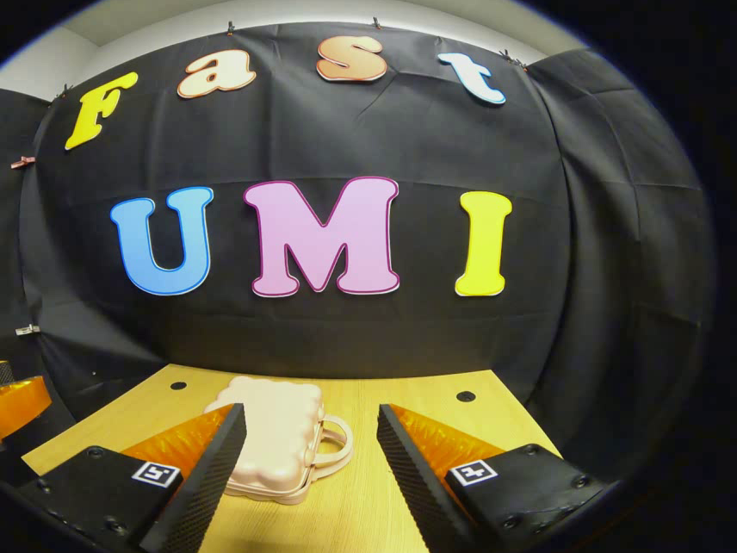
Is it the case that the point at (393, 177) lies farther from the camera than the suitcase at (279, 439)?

Yep

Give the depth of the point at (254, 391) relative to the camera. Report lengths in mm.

Depth: 474 mm.

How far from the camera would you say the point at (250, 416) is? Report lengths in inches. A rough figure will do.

Roughly 15 in.

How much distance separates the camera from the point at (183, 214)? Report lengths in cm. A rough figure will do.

The depth is 54 cm.

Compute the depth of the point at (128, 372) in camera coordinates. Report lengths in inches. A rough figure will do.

24 in.

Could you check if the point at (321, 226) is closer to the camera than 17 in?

Nope

